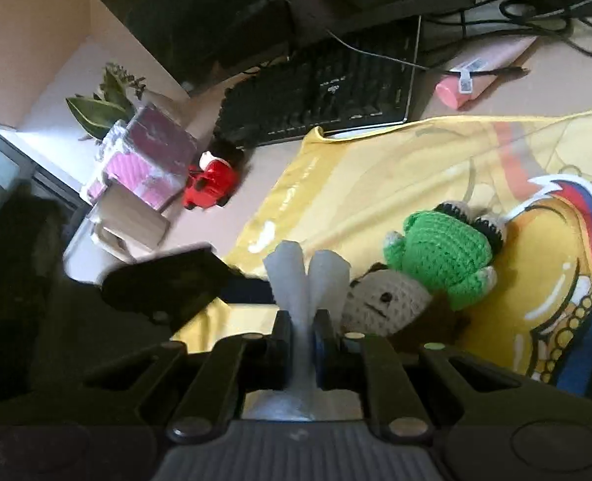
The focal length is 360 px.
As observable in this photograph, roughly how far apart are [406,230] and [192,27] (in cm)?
49.5

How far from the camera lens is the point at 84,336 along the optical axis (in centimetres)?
14.7

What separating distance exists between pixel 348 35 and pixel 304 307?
365 mm

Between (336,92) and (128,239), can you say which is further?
(128,239)

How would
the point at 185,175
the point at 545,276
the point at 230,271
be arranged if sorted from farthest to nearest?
1. the point at 185,175
2. the point at 230,271
3. the point at 545,276

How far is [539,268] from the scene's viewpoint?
0.572 feet

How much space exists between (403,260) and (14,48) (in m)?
1.297

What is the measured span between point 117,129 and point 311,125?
0.458m

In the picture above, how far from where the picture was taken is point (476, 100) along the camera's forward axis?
0.914 ft

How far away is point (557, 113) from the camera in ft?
0.698

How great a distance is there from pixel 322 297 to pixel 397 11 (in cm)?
26.1

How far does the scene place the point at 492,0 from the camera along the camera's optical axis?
28.4 cm

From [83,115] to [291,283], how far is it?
3.384 ft

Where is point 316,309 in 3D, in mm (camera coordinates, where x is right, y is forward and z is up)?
(8, 135, -25)

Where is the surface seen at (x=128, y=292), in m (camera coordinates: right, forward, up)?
(-0.088, 0.181, -0.028)

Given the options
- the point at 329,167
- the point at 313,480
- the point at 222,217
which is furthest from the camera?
the point at 222,217

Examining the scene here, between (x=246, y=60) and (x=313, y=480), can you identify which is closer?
(x=313, y=480)

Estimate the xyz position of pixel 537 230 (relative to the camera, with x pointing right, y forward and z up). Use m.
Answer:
(0.142, 0.185, 0.005)

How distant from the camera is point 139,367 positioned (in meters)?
0.076

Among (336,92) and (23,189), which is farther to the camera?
(336,92)

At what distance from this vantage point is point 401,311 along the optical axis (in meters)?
0.172

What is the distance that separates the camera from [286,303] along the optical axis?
0.139 meters

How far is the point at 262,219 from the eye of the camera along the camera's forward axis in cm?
41.6
